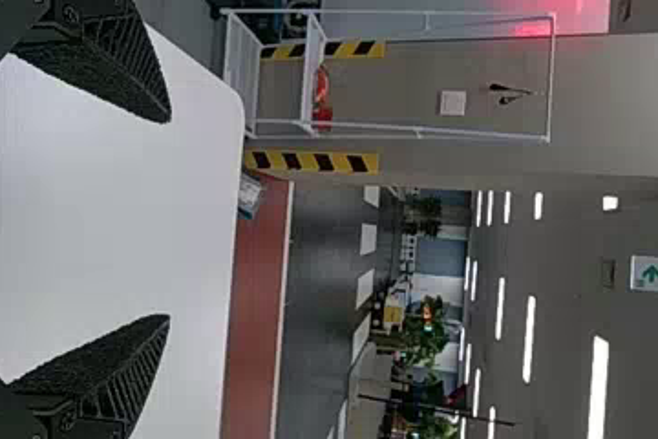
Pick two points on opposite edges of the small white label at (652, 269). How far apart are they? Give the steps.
Actual size ≈ 22.7 cm
Opposite edges: (652, 256), (652, 291)
Apparent size = 291 - 256 = 35 px
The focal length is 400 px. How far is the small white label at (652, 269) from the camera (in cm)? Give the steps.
Depth = focal length × actual size / apparent size = 400 × 22.7 / 35 = 259.4 cm
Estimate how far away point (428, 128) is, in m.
1.77
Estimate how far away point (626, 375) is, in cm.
310.6
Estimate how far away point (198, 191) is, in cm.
50.3
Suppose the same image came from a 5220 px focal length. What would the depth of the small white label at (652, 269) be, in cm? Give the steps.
Depth = focal length × actual size / apparent size = 5220 × 22.7 / 35 = 3385.5 cm
